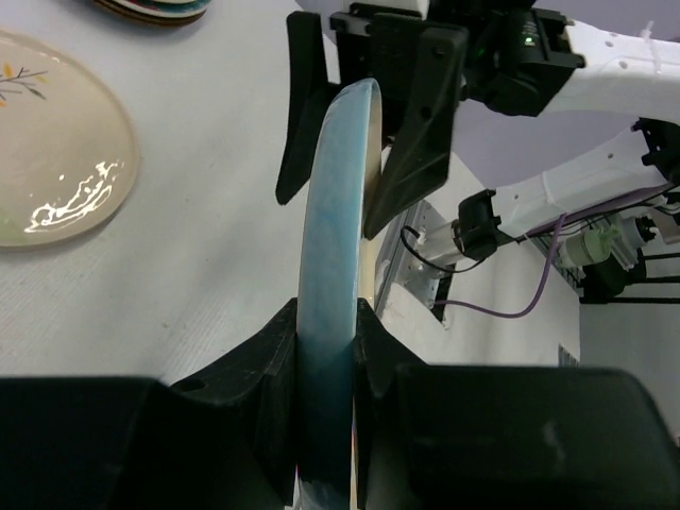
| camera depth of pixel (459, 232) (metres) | 0.64 |
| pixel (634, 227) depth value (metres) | 1.47 |
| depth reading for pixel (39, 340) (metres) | 0.34 |
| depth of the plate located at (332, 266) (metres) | 0.11 |
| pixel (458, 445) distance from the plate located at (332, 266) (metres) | 0.08 |
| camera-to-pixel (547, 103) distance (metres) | 0.35 |
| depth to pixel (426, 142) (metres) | 0.25 |
